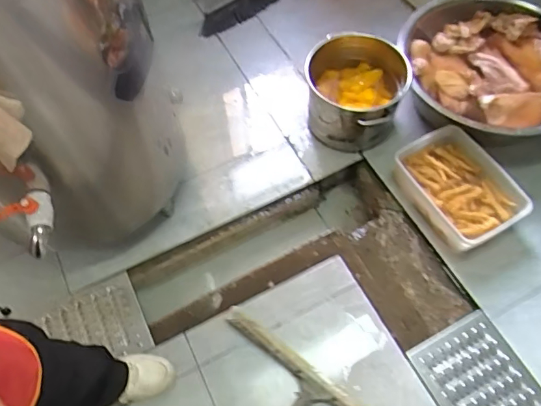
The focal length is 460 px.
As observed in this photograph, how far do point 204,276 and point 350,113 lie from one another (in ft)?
2.220

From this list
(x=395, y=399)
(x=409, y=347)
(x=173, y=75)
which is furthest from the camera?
(x=173, y=75)

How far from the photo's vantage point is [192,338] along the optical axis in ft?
4.073

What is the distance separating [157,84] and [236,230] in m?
0.488

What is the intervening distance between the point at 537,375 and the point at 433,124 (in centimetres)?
78.5

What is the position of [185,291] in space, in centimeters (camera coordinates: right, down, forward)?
(-26.2, 27.4, 141.3)

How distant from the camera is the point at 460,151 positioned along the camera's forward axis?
4.766 feet

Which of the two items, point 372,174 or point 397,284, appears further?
point 372,174

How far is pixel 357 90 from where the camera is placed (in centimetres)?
154.7

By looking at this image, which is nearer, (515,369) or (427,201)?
(515,369)

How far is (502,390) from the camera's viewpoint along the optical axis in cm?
117.4

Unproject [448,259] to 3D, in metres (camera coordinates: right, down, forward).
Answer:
(0.537, 0.170, 1.383)

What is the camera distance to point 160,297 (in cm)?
139.3

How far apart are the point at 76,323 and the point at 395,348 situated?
880 mm

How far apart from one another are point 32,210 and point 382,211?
99.4 centimetres

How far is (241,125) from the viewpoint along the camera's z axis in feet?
5.388

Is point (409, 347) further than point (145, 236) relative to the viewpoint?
No

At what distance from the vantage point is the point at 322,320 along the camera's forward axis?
125.7 centimetres

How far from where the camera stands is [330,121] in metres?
1.486

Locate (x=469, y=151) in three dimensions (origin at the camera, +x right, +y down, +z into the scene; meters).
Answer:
(0.627, -0.161, 1.445)

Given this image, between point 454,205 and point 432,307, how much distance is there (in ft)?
1.036

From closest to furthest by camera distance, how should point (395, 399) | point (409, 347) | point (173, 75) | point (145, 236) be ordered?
1. point (395, 399)
2. point (409, 347)
3. point (145, 236)
4. point (173, 75)

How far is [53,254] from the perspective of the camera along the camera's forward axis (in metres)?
1.290
